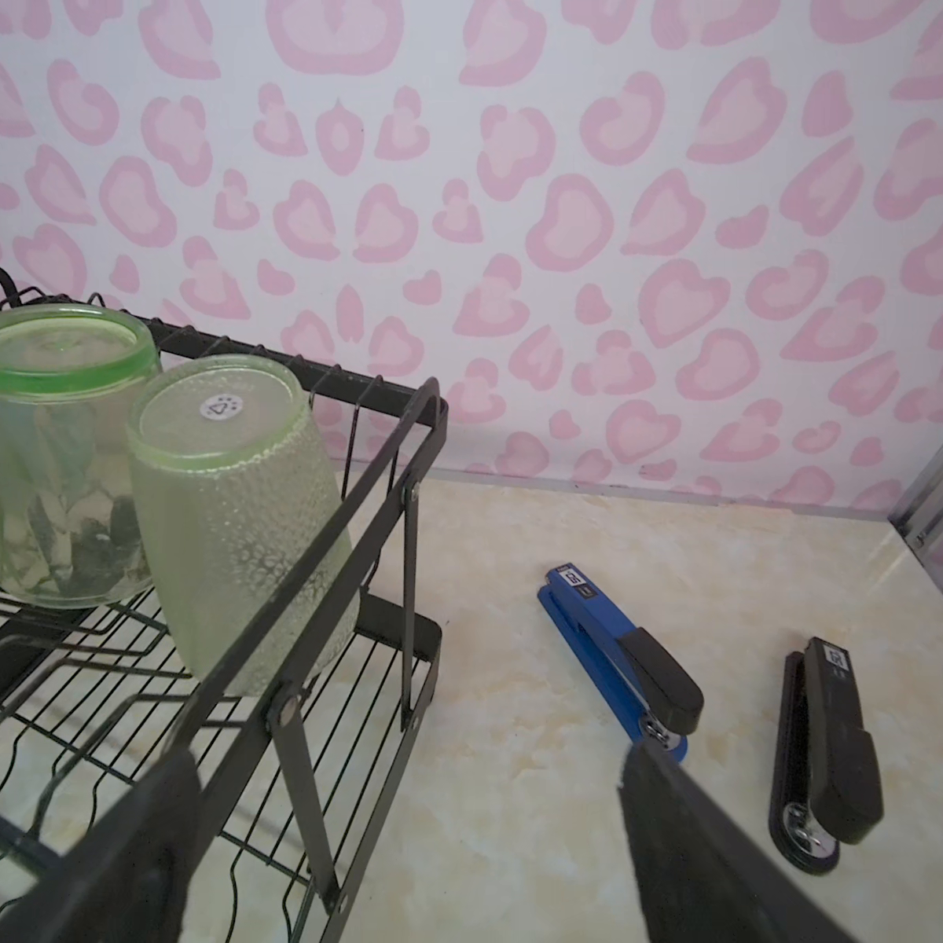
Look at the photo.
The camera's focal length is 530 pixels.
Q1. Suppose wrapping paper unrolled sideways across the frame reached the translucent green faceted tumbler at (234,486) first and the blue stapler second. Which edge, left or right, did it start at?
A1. left

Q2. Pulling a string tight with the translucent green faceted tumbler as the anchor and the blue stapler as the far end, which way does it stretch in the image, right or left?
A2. right

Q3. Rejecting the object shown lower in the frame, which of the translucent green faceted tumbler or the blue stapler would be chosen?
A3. the translucent green faceted tumbler

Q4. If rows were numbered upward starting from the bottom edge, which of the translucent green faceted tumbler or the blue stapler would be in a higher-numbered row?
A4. the translucent green faceted tumbler

